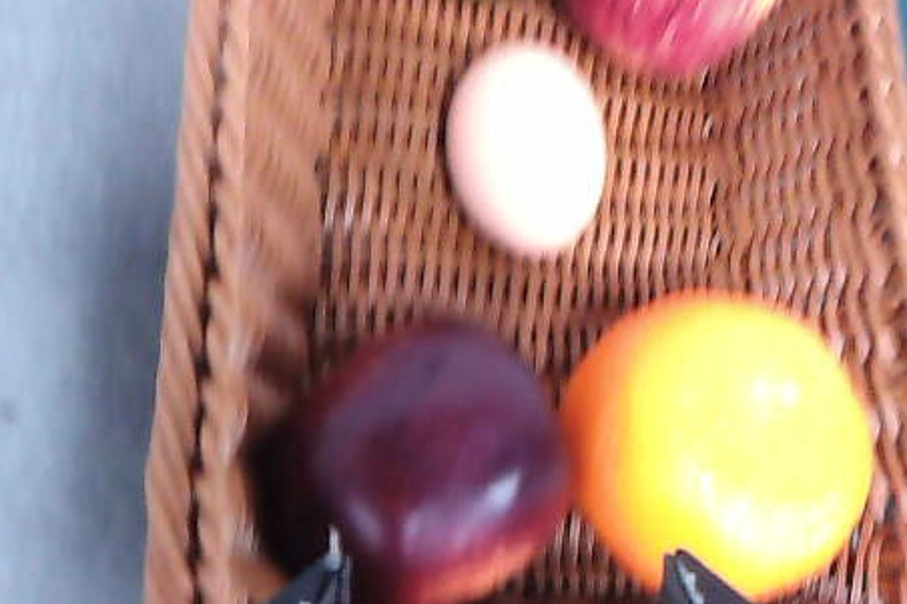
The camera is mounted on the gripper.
What's nearer the camera in this picture, the pale egg or the dark red fruit?
dark red fruit
Find the true width of the pale egg. Report lengths in cm. No need to be exact. Leave out the unit.
4
From where this photo was taken, how far away is the basket (cm)? No need to be exact. Leave out the unit.
18
